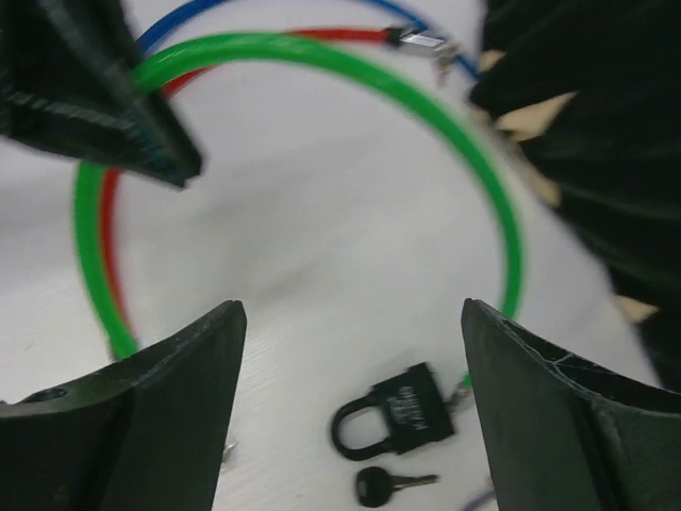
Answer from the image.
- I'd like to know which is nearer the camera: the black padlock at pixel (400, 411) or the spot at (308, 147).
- The black padlock at pixel (400, 411).
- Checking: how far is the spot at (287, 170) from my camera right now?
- 16.9 inches.
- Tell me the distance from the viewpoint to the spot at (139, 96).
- 8.2 inches.
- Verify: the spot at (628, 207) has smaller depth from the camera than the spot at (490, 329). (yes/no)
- No.
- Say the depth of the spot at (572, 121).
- 14.2 inches.
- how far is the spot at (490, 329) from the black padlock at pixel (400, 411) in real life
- 9.0 inches.
